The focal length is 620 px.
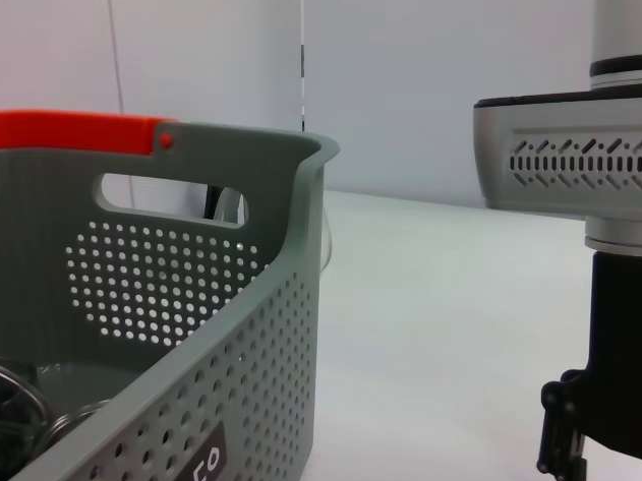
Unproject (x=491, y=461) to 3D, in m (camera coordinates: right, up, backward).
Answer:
(0.105, -0.136, -0.384)

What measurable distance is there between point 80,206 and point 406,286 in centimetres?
32.6

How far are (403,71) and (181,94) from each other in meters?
0.346

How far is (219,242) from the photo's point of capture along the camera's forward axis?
1.300 ft

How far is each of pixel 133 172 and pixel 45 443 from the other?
168mm

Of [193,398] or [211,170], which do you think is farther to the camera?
[211,170]

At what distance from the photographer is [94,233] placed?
421mm

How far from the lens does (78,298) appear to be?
17.37 inches

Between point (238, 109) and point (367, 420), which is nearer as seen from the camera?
point (367, 420)

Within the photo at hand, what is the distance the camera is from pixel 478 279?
0.639 metres

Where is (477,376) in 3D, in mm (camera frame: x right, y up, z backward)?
(118, -103, -471)

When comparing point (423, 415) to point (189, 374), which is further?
point (423, 415)

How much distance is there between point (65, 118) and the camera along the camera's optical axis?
401 millimetres

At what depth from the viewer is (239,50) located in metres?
0.759

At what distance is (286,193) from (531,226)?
518 millimetres

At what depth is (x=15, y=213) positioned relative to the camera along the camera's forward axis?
0.415 m

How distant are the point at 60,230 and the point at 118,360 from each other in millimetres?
103

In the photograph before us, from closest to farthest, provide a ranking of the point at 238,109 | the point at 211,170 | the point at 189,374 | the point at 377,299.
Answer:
the point at 189,374
the point at 211,170
the point at 377,299
the point at 238,109

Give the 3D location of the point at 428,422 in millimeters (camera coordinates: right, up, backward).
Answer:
(72, -123, -419)

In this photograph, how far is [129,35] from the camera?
557mm

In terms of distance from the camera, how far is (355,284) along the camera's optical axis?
62.4 centimetres

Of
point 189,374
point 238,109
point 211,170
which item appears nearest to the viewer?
point 189,374

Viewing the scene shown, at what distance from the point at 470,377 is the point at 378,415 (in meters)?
0.087
